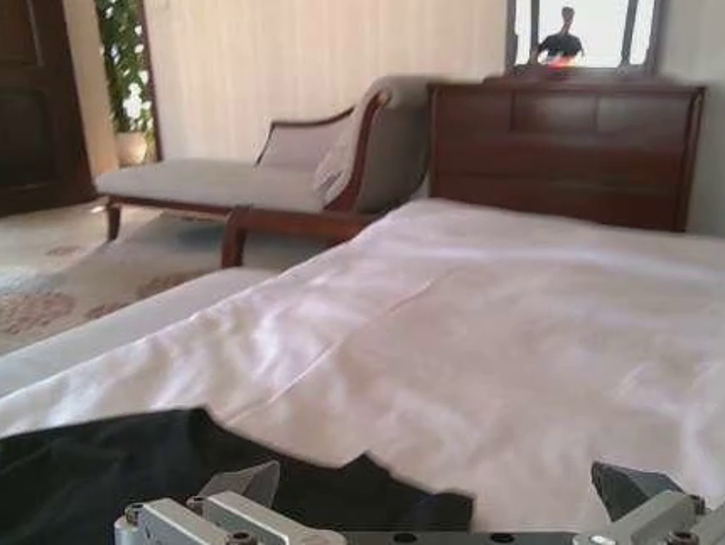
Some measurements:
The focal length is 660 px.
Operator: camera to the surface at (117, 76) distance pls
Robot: 5.33 m
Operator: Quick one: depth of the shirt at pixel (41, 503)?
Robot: 0.50 m
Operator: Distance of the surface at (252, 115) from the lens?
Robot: 4.13 m
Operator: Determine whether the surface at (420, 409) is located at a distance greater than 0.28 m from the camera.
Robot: Yes
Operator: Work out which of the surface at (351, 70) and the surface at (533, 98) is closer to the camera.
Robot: The surface at (533, 98)
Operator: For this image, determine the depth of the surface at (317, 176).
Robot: 3.36 m
